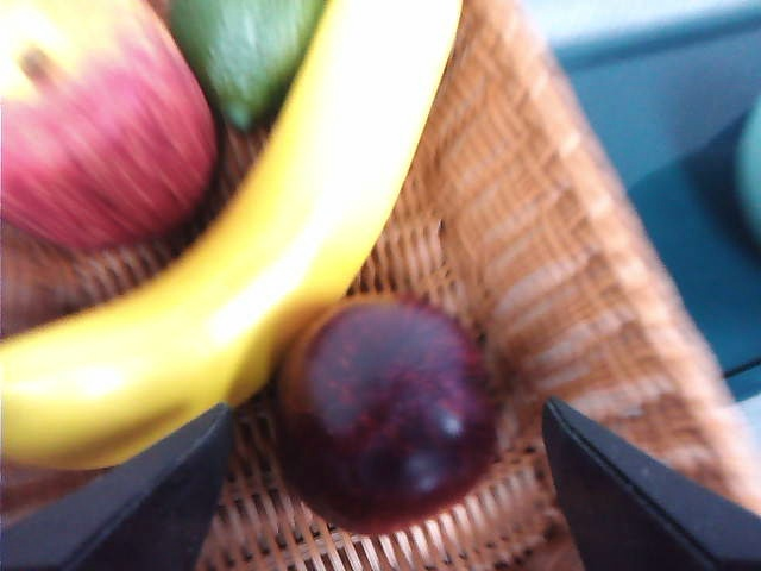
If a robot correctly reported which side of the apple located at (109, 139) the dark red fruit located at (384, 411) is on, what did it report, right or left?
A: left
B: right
B
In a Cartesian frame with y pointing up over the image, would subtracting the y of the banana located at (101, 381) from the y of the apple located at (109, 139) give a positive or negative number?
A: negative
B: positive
B
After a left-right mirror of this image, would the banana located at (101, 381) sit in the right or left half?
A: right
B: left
A
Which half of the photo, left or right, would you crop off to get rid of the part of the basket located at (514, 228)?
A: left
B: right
B
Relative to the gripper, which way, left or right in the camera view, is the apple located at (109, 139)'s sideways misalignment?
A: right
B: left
B
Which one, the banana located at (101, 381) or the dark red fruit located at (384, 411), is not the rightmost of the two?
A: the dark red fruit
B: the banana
B
